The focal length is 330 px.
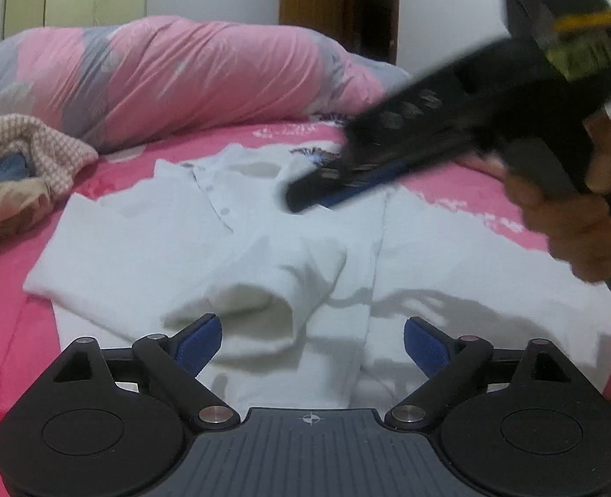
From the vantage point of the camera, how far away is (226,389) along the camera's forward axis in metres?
0.163

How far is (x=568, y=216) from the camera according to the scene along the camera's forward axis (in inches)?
4.24

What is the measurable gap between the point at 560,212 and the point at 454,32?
1.906 meters

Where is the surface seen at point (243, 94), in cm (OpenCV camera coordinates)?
(-14.6, -35.7, 69.5)

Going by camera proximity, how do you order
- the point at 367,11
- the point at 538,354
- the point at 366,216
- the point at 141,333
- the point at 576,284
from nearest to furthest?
the point at 538,354, the point at 141,333, the point at 576,284, the point at 366,216, the point at 367,11

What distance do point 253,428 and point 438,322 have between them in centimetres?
18.5

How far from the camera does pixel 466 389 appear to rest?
0.233 ft

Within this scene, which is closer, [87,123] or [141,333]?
[141,333]

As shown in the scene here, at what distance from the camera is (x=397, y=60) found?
6.160ft

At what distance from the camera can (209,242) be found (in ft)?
0.989

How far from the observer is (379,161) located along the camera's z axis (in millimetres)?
118

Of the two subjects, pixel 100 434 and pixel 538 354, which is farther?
pixel 538 354

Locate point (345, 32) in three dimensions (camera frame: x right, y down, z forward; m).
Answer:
(0.324, -1.818, 2.313)

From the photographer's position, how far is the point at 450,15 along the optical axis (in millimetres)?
1373

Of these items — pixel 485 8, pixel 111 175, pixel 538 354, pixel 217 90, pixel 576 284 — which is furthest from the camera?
pixel 485 8

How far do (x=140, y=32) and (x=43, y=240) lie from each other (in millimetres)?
481

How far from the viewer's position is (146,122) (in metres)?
0.604

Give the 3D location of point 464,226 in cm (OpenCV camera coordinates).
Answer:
(17.5, -2.3, 33.0)

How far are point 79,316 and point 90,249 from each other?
0.104 meters

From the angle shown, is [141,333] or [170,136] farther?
[170,136]

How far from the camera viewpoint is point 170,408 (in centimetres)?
6.1

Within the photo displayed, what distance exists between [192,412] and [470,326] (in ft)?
0.658

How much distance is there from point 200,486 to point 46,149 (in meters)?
0.542
